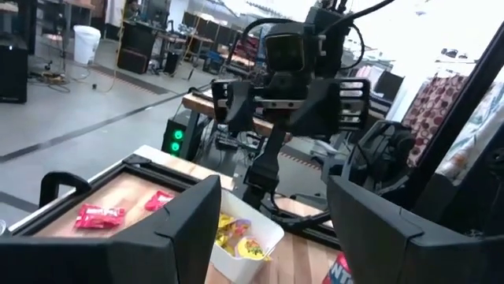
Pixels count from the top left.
The distance from the camera to the white bin at x=88, y=35 comes out to 14.8 feet.
The longest measurement of the white bin at x=88, y=35 is around 2.2 feet.
Along the camera's viewing axis, the red packet at x=156, y=201 is 2.1 feet out.
